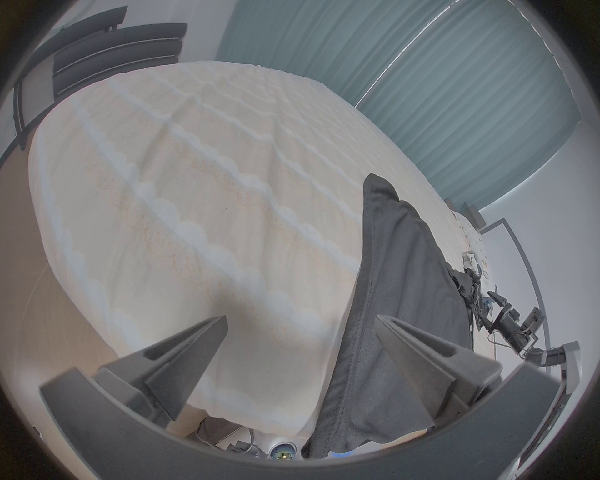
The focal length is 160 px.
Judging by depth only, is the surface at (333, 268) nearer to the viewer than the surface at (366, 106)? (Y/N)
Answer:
Y
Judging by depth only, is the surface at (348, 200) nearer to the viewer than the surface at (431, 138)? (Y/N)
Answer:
Y
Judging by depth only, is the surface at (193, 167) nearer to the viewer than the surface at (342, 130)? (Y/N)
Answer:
Y
